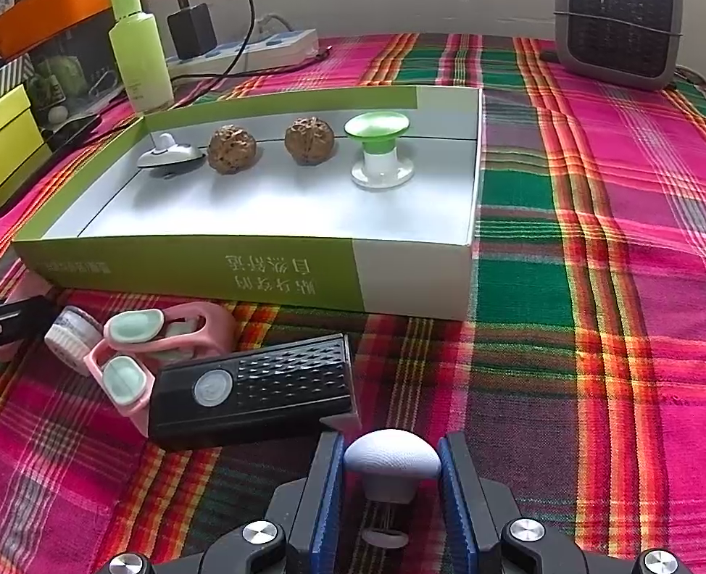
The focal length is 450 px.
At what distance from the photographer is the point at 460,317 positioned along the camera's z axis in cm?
15.6

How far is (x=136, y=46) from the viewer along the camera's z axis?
361 mm

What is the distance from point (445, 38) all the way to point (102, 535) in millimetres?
548

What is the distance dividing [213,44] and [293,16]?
155mm

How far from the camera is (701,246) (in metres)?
0.169

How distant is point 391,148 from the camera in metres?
0.219

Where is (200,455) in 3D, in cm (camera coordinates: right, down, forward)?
(-5.2, 5.4, 13.5)

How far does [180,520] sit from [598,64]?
0.440 metres

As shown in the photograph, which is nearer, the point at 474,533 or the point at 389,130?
the point at 474,533

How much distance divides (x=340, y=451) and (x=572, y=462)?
7.0 cm

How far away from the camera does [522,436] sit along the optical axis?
0.402 feet

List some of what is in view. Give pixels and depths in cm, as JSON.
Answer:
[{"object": "white knob", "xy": [391, 458], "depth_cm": 10.3}]

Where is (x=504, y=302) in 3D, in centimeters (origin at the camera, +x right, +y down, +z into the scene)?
(5.7, 0.5, 16.1)

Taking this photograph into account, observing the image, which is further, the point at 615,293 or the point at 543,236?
the point at 543,236

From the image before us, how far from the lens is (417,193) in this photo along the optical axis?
218 mm

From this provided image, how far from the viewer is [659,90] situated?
325 mm

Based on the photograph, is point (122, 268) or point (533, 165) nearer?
point (122, 268)

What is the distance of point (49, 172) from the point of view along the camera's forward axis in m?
0.369
